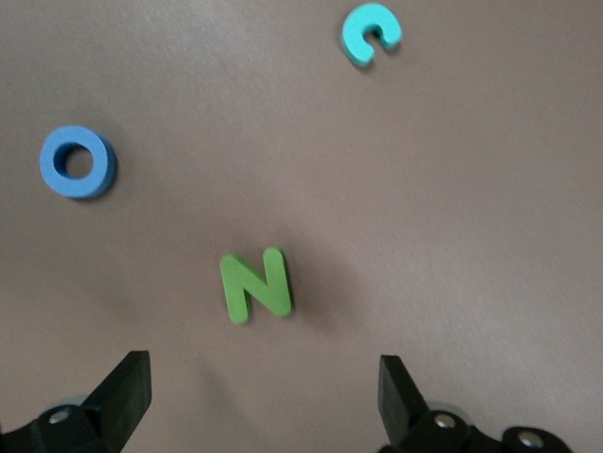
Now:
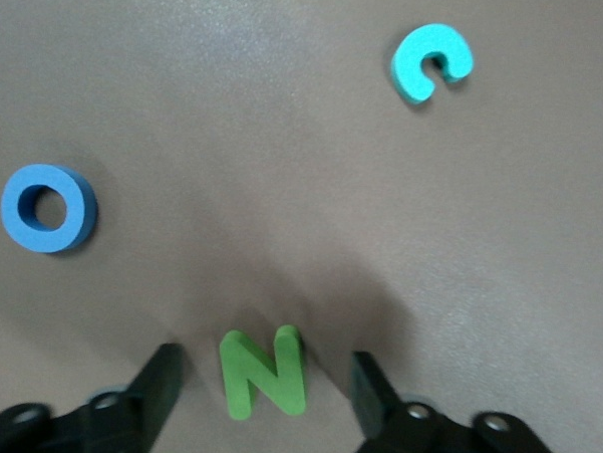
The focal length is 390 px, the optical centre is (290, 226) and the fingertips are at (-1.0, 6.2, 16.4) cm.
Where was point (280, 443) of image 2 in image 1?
[273, 343]
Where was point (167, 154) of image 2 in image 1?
[172, 117]
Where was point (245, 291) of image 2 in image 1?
[238, 221]
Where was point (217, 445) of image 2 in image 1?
[222, 348]
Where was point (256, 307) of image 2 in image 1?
[247, 234]
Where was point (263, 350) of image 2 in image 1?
[255, 264]
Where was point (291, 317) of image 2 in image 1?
[276, 240]
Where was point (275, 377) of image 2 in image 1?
[265, 286]
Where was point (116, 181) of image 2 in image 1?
[132, 140]
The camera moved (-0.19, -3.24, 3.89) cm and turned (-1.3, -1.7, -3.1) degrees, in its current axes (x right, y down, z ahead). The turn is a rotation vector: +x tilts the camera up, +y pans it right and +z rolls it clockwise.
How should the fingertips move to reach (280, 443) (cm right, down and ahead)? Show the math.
Match in image 1: (273, 343)
Lens distortion: small
Without the rotation = (273, 343) rotated by (1.3, 1.7, 3.1) degrees = (279, 333)
Disparity in y = 333 - 443 = -110 px
Pixels from centre = 333 - 226 = 107 px
Depth = (focal length * move down - pixels from centre * move ahead) / disparity = (390 * (-3.24) - 107 * 3.89) / (-110) = (-1263.6 - 416.23) / (-110) = -1679.83 / (-110) = 15.3 cm
Right of the camera = (x - centre x) * depth / focal length = (280 - 290) * 15.3 / 390 = -0.4 cm
Down from the camera = (y - centre y) * depth / focal length = (443 - 226) * 15.3 / 390 = 8.5 cm
Offset = (right, down, depth) - fingertips = (-0.4, 8.5, 15.3) - (-1.0, 6.2, 16.4) = (0.6, 2.3, -1.1) cm
Would closing now pinch that exact spot? no
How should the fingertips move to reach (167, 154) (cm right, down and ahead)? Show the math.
Match in image 1: (172, 117)
Lens distortion: small
Without the rotation = (172, 117) rotated by (1.3, 1.7, 3.1) degrees = (190, 102)
Disparity in y = 102 - 154 = -52 px
Pixels from centre = 102 - 226 = -124 px
Depth = (focal length * move down - pixels from centre * move ahead) / disparity = (390 * (-3.24) - (-124) * 3.89) / (-52) = (-1263.6 - (-482.36)) / (-52) = -781.24 / (-52) = 15.0 cm
Right of the camera = (x - centre x) * depth / focal length = (167 - 290) * 15.0 / 390 = -4.7 cm
Down from the camera = (y - centre y) * depth / focal length = (154 - 226) * 15.0 / 390 = -2.8 cm
Offset = (right, down, depth) - fingertips = (-4.7, -2.8, 15.0) - (-1.0, 6.2, 16.4) = (-3.7, -9.0, -1.4) cm
Would closing now pinch that exact spot? no
